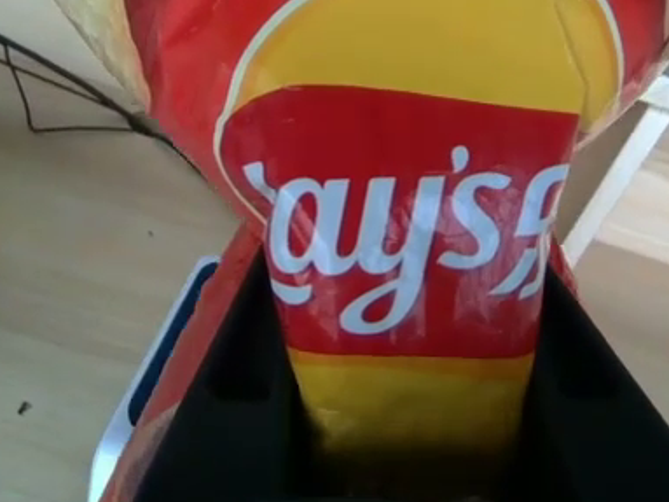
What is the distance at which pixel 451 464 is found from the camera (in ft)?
0.263

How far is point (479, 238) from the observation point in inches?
2.71

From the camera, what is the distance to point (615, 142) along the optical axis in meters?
0.380

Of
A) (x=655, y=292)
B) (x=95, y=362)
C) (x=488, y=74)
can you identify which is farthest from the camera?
(x=655, y=292)

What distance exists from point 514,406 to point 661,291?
443mm

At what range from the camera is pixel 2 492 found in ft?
0.771

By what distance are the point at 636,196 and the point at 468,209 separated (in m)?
0.471

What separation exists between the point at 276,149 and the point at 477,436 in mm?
47

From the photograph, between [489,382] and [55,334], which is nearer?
[489,382]

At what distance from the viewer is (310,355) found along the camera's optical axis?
0.248ft

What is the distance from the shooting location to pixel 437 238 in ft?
0.225

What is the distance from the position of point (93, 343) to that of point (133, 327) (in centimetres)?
2.2

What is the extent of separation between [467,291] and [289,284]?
0.022 metres

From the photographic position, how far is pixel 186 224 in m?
0.389

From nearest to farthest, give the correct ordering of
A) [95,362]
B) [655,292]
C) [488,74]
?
[488,74], [95,362], [655,292]

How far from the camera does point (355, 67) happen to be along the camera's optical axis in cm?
6.3

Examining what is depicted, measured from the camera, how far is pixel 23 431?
0.841 feet

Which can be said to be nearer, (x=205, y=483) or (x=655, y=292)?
(x=205, y=483)

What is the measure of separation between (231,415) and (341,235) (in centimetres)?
2.7

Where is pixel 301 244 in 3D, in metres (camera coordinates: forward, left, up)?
(0.071, 0.004, 0.001)

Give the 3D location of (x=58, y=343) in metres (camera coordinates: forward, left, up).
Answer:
(0.294, 0.140, -0.047)

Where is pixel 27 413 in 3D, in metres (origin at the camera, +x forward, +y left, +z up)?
(0.262, 0.139, -0.074)

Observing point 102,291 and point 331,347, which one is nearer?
point 331,347
